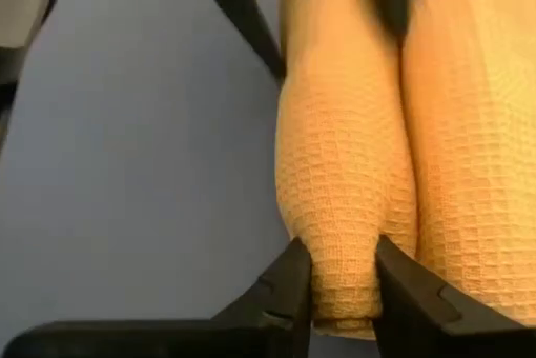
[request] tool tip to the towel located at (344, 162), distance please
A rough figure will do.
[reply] approximately 3 cm
